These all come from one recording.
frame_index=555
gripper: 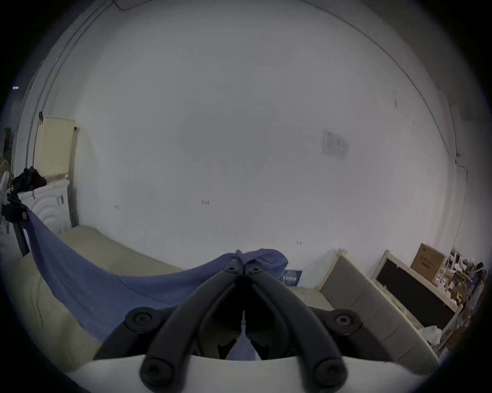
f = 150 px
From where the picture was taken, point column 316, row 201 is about 804 millimeters away.
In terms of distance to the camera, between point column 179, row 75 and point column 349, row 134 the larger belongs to point column 349, row 134.
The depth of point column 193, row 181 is 746 millimeters.
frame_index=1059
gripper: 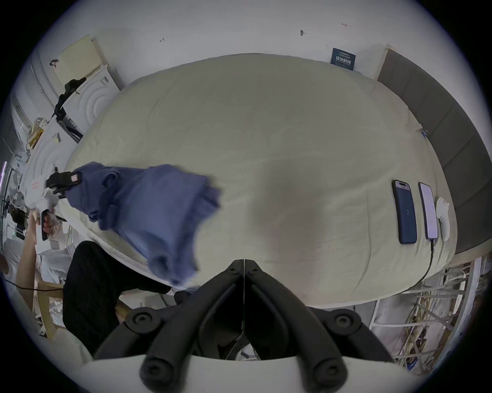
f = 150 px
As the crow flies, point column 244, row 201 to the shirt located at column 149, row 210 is 187 millimeters.
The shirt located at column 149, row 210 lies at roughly 243 millimeters from the camera.
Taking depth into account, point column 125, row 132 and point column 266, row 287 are 609 millimeters apart.
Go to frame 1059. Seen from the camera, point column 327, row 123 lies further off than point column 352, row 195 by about 68 millimeters.
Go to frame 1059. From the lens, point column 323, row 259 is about 196 millimeters away.
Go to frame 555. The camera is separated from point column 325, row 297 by 751 millimeters.
